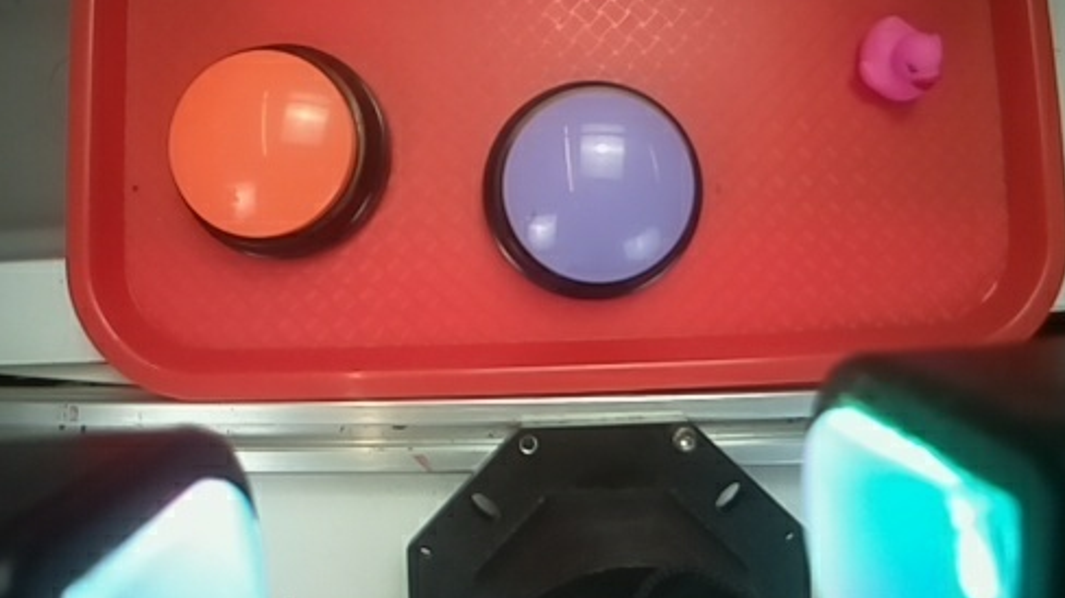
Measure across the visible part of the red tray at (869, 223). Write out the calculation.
Physical span: about 41.2 cm
Edge pixels: (76, 51), (1046, 24)
Apparent span = sqrt((1046 - 76)^2 + (51 - 24)^2) = 970 px
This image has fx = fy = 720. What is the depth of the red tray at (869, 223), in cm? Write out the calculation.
Depth = focal length * physical span / apparent span = 720 * 41.2 / 970 = 30.6 cm
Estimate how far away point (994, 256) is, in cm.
30.3
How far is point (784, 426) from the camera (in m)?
0.294
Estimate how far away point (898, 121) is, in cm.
30.6
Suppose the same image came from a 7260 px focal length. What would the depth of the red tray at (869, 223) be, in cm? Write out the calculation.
Depth = focal length * physical span / apparent span = 7260 * 41.2 / 970 = 308.4 cm
